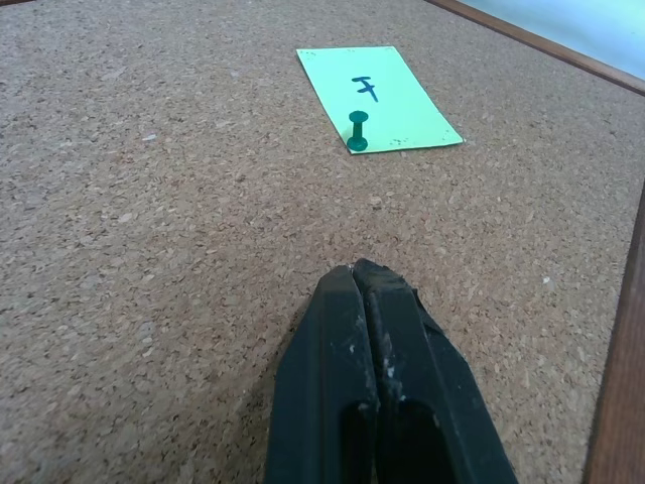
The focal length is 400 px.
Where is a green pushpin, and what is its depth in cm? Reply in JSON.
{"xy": [358, 132], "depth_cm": 14.3}
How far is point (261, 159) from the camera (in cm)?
13.2
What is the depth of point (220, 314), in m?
0.095
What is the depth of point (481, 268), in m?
0.118
